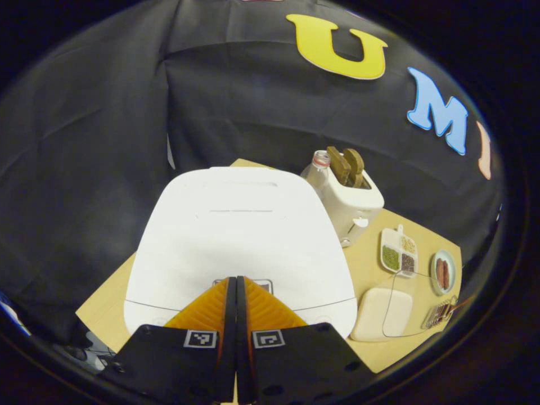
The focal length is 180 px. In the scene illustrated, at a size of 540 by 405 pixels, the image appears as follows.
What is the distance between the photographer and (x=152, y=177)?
0.692m

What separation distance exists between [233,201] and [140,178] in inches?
25.56

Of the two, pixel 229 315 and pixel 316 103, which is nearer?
pixel 229 315

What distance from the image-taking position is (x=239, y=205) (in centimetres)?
24.8

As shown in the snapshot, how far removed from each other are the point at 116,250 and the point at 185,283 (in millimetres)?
843

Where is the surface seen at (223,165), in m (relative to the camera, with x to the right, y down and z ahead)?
(-0.212, -0.197, 0.789)

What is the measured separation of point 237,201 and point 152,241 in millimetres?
133

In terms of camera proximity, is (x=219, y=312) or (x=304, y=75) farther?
(x=304, y=75)

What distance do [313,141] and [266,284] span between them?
23.74 inches

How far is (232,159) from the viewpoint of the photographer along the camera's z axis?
75.7 cm

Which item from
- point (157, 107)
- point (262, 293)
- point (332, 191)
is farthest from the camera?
point (157, 107)

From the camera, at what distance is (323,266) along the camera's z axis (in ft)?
0.613

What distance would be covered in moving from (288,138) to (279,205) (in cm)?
47.7

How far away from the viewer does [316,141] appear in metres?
0.623

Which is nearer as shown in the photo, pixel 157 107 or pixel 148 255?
pixel 148 255

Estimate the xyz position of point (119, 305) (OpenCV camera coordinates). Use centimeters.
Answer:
(-30.7, 26.1, 21.8)

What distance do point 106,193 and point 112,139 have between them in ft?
0.840

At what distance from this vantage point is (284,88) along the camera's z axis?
0.509m

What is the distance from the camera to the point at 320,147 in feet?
2.083

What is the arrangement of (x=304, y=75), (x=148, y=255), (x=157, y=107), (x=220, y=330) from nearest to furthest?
(x=220, y=330) → (x=148, y=255) → (x=304, y=75) → (x=157, y=107)

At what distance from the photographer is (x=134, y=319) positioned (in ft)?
0.301

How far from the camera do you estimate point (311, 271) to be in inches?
7.10

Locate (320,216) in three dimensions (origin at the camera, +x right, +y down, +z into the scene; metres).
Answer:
(0.073, 0.023, 0.247)
